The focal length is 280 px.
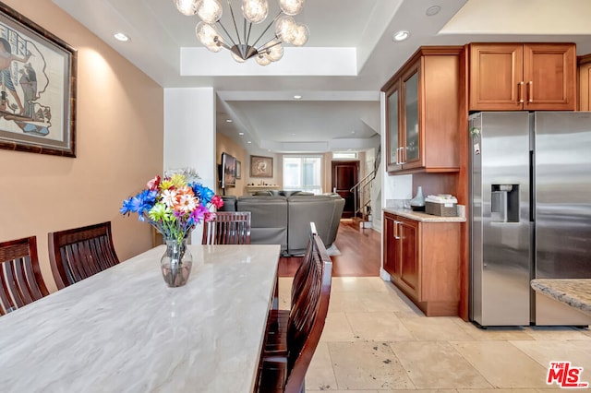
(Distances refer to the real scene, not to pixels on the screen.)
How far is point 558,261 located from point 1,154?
3.94 meters

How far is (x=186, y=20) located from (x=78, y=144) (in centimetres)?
148

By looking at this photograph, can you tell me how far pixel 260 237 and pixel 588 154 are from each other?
380cm

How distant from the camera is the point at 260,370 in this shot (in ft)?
3.16

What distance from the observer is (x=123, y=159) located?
9.07 ft

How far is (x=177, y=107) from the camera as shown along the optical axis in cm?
356

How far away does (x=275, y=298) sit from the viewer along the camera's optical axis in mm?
1743

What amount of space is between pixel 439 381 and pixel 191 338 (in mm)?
1598

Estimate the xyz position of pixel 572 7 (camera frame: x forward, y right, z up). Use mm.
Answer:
(2264, 2260, 1543)

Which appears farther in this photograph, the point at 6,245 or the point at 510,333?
the point at 510,333

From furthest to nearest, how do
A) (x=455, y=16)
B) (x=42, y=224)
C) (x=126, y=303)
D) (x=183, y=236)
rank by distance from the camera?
(x=455, y=16) → (x=42, y=224) → (x=183, y=236) → (x=126, y=303)

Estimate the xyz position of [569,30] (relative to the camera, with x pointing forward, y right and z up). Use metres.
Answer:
(2.25, 2.22, 1.35)

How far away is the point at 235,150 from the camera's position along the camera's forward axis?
8.10 meters

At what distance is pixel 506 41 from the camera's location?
2.33 m

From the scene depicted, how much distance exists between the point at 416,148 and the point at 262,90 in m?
2.07

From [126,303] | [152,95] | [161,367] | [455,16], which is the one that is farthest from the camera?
[152,95]

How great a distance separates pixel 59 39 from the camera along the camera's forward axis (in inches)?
77.9

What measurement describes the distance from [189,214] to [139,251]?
236cm

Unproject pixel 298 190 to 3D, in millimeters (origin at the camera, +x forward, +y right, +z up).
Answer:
(10133, 118, 220)

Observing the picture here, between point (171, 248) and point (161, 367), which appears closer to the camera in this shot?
point (161, 367)

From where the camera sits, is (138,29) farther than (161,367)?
Yes

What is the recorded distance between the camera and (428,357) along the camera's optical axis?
1878 millimetres

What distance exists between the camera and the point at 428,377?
168 cm
